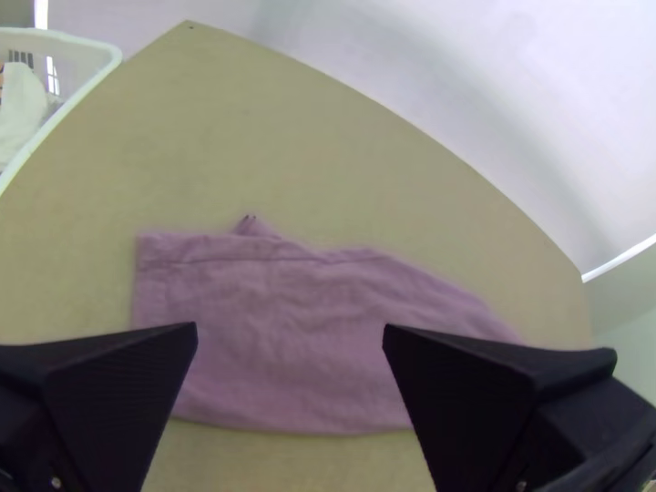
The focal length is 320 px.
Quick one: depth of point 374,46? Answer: 0.486 m
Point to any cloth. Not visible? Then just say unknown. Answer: 292,365
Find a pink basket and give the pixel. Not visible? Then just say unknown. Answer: unknown
